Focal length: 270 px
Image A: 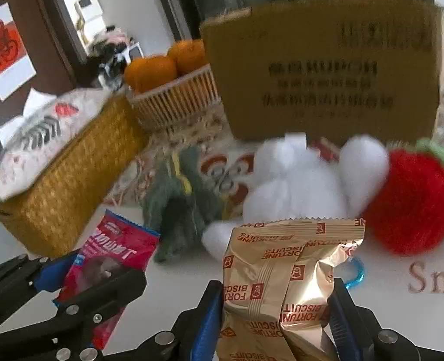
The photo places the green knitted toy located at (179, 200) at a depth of 218 millimetres.
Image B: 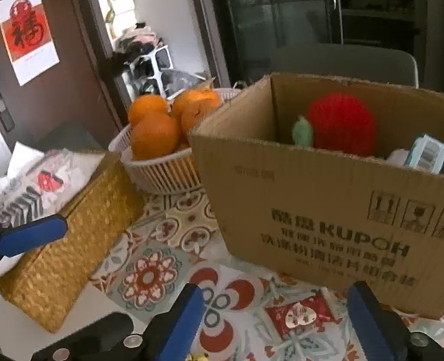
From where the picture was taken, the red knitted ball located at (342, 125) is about 215 millimetres away.
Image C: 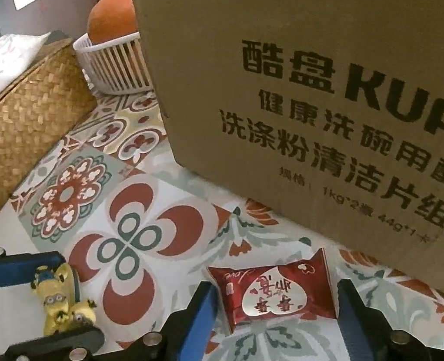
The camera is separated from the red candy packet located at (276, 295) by 100 millimetres.
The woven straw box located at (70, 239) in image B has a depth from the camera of 298 millimetres.
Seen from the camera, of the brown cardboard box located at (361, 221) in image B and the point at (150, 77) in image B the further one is the point at (150, 77) in image B.
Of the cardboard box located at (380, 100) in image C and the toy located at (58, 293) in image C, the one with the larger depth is the toy.
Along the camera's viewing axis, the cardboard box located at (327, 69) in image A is 217 millimetres out.
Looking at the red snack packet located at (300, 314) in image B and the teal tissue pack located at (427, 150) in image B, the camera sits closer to the teal tissue pack.
